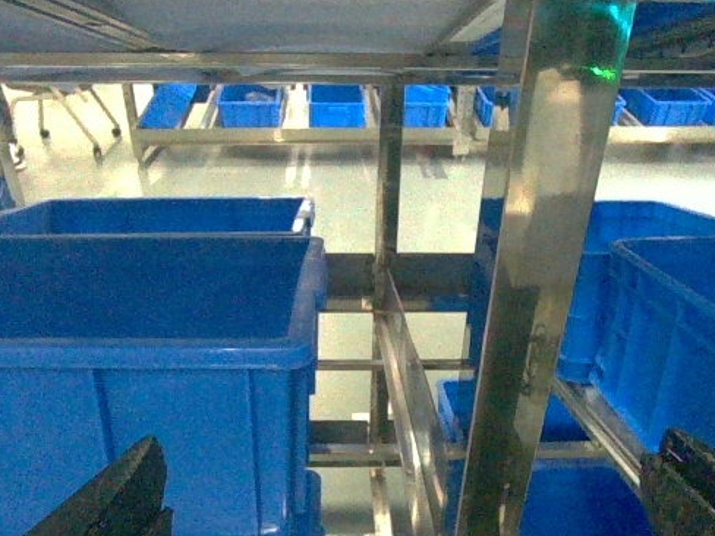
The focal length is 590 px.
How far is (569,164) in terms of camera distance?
23.8 cm

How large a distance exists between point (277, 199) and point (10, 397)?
622mm

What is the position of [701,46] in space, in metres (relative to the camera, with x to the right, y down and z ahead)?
(0.318, -0.206, 0.561)

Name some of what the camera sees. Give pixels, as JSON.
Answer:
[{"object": "shelf", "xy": [522, 325]}]

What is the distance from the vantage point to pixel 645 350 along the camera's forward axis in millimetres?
556

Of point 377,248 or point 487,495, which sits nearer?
point 487,495

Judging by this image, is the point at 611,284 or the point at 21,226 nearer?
the point at 611,284

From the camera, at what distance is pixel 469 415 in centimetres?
31.4

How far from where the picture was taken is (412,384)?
2.292ft

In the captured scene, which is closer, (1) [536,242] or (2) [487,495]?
(1) [536,242]

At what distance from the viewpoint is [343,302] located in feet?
3.421

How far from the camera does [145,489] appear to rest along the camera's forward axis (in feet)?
0.293

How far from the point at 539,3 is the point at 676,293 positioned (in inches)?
14.70

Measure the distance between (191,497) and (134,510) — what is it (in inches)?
14.01

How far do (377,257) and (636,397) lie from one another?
55.8cm

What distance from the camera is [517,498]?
0.324 m

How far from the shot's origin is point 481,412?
29.6 cm

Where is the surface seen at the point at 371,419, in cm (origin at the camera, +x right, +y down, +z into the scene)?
(2.9, 31.9, 122.4)
